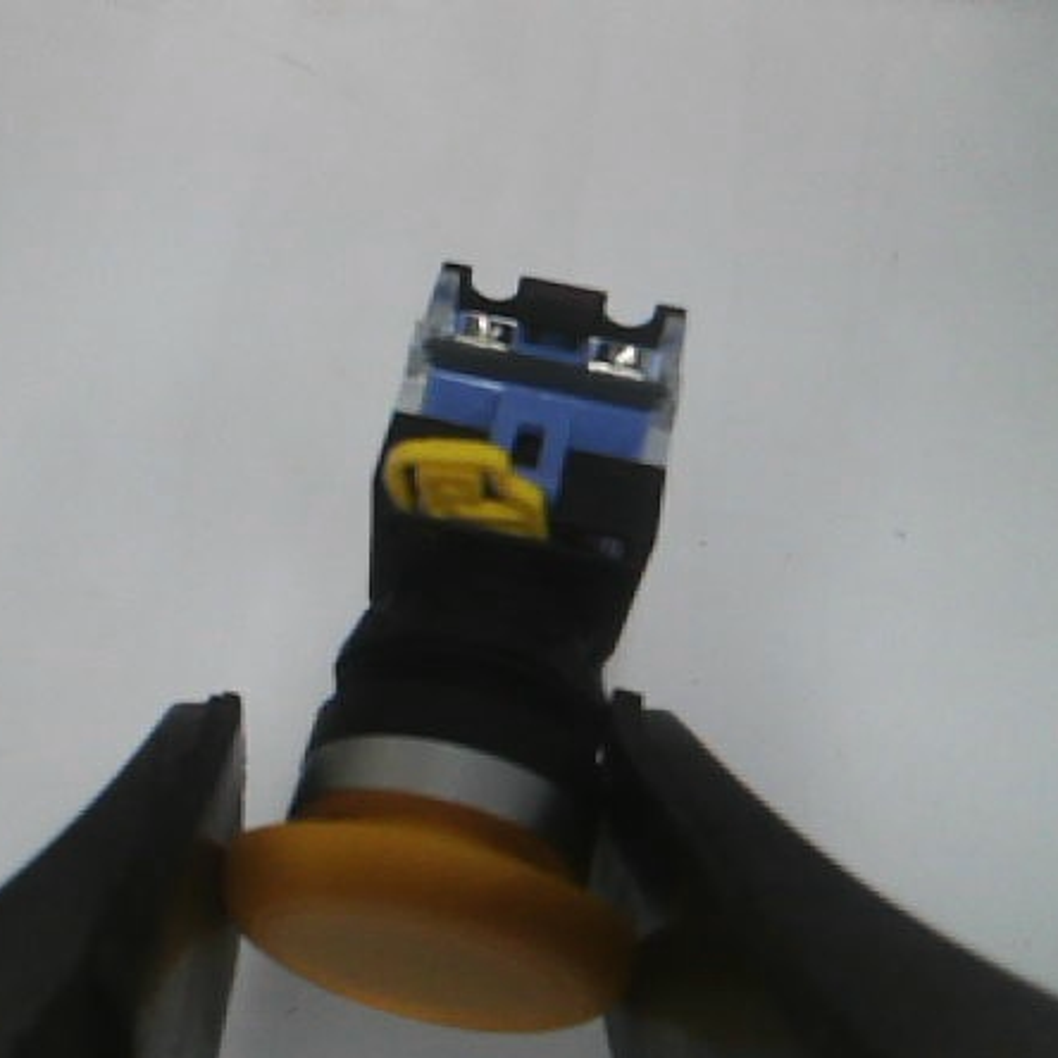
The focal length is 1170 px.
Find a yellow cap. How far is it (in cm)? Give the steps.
Location: (430, 916)
Edge pixels: (229, 866), (629, 955)
Span in the image = sqrt((629 - 229)^2 + (955 - 866)^2) = 410 px
True span: about 3.6 cm
Depth = focal length * true span / span in the image = 1170 * 3.6 / 410 = 10.3 cm
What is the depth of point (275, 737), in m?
0.194
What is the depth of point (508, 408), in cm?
12.5
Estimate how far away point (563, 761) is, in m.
0.109
